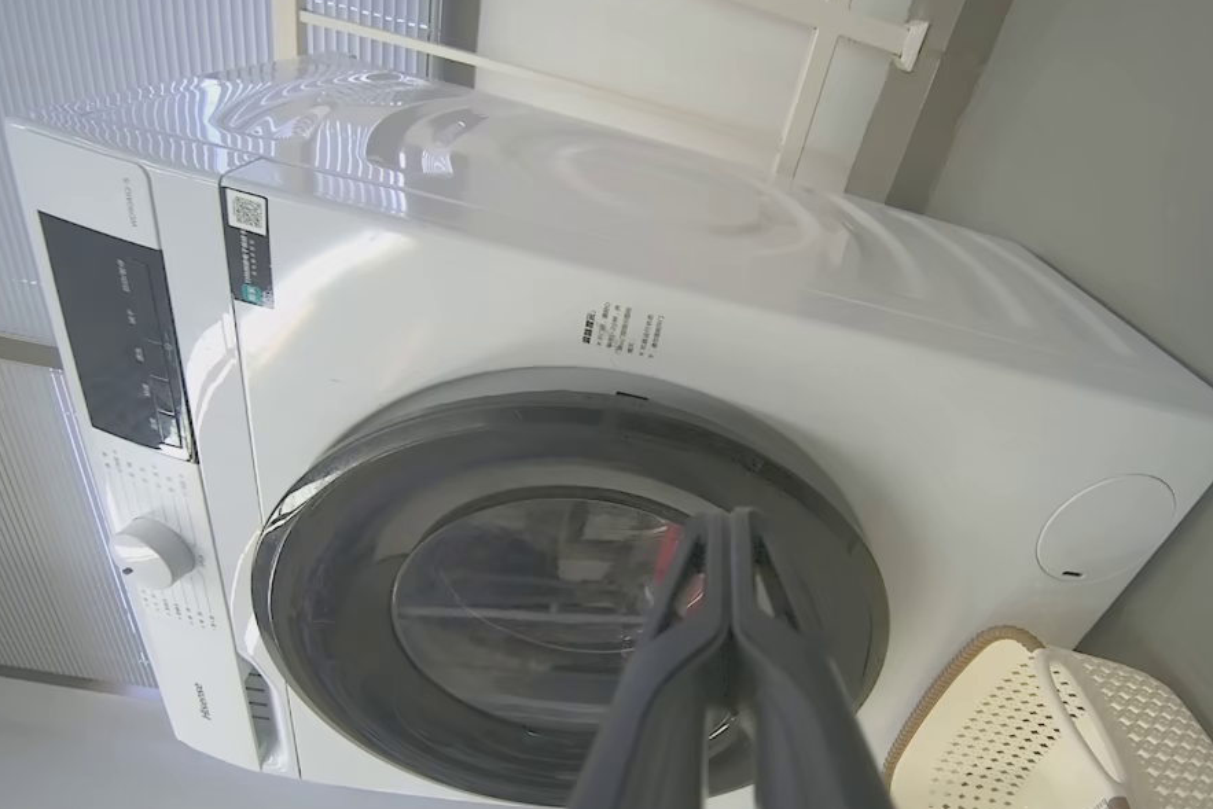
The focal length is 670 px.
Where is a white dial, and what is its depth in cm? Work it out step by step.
Location: (153, 551)
Opposite edges: (131, 520), (173, 583)
Size in pixels = sqrt((173 - 131)^2 + (583 - 520)^2) = 76 px
True size ≈ 5.3 cm
Distance from the camera = focal length * true size / size in pixels = 670 * 5.3 / 76 = 46.7 cm
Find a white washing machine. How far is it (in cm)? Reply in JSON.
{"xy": [791, 327], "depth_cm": 37.7}
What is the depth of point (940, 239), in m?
0.58
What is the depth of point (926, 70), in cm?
93.5
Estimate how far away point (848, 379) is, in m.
0.40
